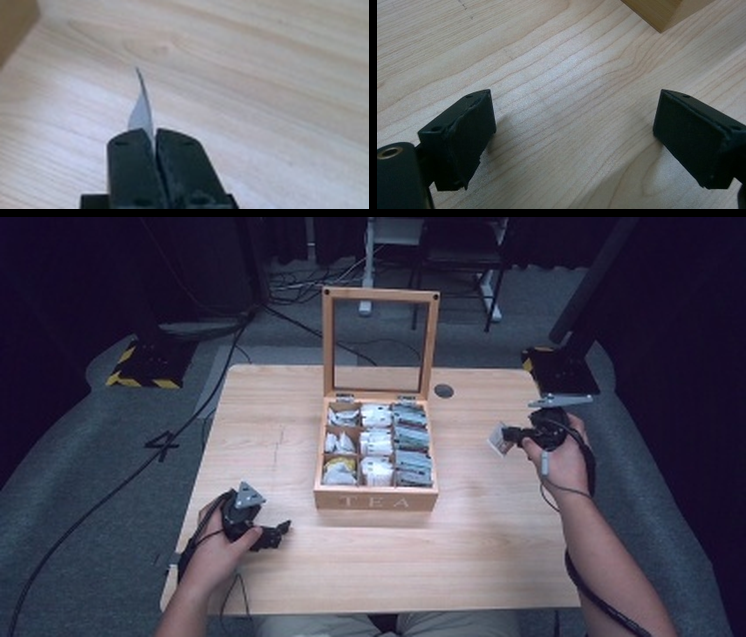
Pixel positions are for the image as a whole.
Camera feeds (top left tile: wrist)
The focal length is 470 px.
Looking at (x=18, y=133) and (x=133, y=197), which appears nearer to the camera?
(x=133, y=197)

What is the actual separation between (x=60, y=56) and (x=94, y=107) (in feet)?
0.14

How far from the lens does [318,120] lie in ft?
0.87

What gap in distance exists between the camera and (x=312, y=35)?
0.983 feet

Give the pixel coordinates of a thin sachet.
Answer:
(141, 107)

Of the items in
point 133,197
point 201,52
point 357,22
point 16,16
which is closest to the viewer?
point 133,197

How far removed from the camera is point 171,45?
286 mm

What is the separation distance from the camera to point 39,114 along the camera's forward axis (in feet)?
0.83

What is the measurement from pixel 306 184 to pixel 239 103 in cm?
5.6

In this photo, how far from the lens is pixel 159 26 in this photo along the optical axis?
294 mm

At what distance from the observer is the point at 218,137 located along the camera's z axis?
254 mm

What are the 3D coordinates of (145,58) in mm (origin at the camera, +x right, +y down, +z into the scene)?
(-24, -27, 279)

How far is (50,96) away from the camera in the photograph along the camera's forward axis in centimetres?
25.8

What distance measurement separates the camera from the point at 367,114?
271 mm

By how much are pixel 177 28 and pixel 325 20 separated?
91mm

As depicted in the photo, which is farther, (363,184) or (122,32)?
(122,32)

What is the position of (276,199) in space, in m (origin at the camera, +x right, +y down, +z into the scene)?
(0.044, 0.048, 0.238)

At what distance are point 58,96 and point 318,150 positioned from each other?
144 mm
